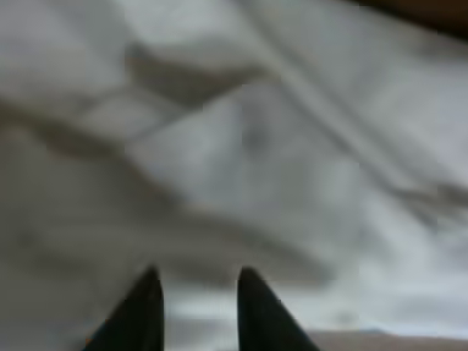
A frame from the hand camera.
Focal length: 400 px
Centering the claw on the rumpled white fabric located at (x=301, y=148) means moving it 3.8 centimetres right and 0.4 centimetres up.
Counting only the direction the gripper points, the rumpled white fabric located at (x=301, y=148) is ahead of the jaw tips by 6.8 centimetres.
